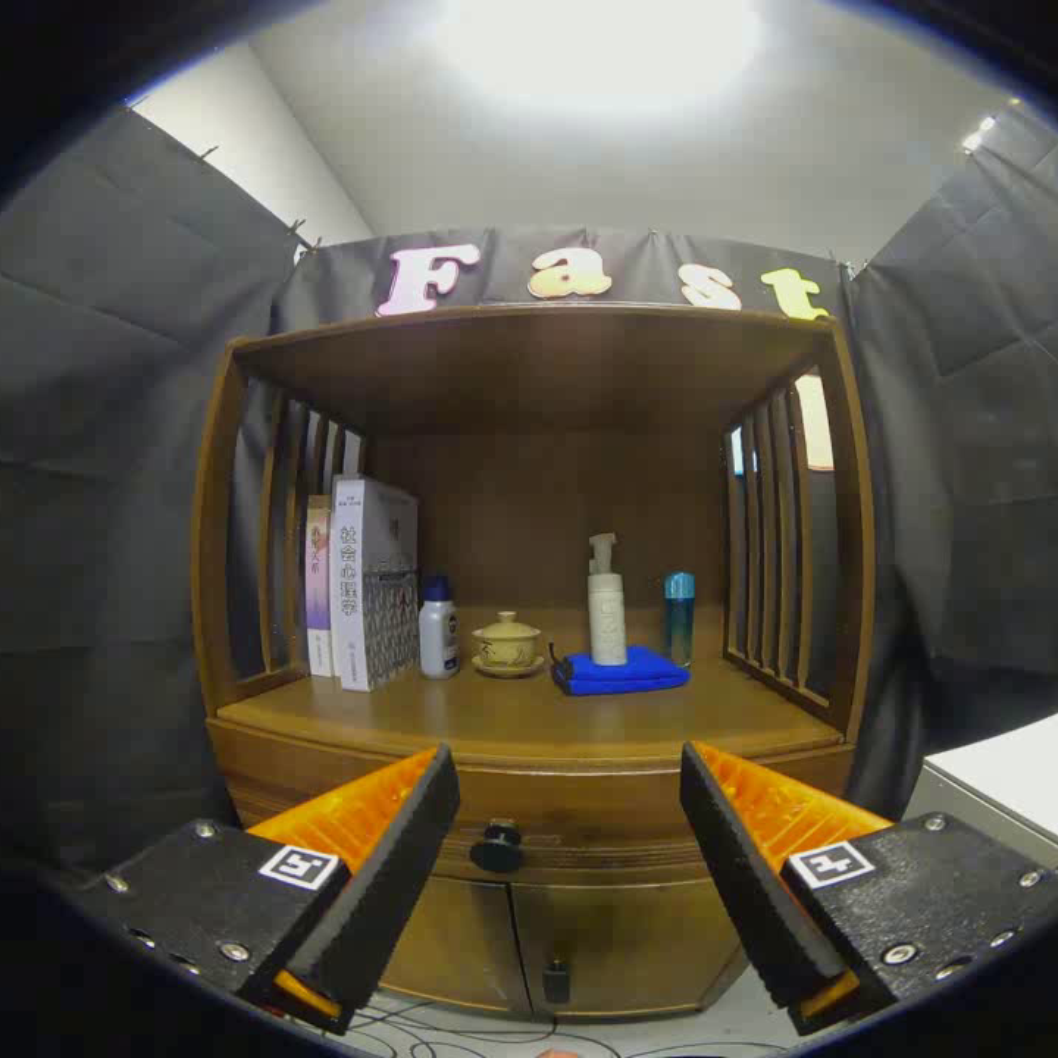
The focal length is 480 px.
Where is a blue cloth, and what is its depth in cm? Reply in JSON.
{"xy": [620, 672], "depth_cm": 48.5}
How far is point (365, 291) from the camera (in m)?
1.132
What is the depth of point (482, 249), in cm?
116.4
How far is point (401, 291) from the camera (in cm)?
112.7
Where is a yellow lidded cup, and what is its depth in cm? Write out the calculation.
Position in the image: (507, 644)
Opposite edges: (472, 644), (547, 644)
Size in pixels = 547 - 472 = 75 px
Actual size ~ 8.8 cm
Distance from the camera = focal length * actual size / size in pixels = 480 * 8.8 / 75 = 56.3 cm
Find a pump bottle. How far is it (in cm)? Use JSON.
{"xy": [607, 603], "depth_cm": 56.7}
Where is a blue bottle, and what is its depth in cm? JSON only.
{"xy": [678, 614], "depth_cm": 55.8}
